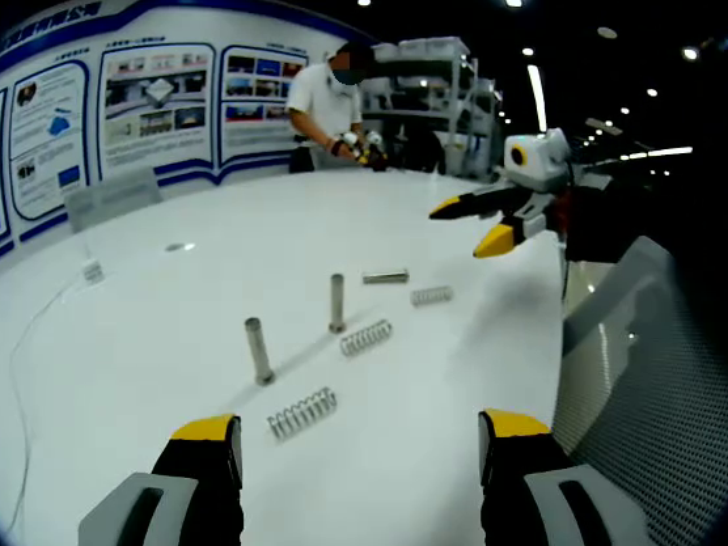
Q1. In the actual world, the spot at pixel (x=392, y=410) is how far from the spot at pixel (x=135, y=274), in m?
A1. 0.432 m

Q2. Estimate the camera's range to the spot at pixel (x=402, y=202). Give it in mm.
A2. 805 mm

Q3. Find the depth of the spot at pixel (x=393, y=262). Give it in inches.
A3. 16.5 in

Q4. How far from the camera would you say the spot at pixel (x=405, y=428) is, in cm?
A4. 17.4 cm

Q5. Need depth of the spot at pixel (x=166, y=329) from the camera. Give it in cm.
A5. 24.1 cm

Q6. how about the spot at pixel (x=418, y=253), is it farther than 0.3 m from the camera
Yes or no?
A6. yes

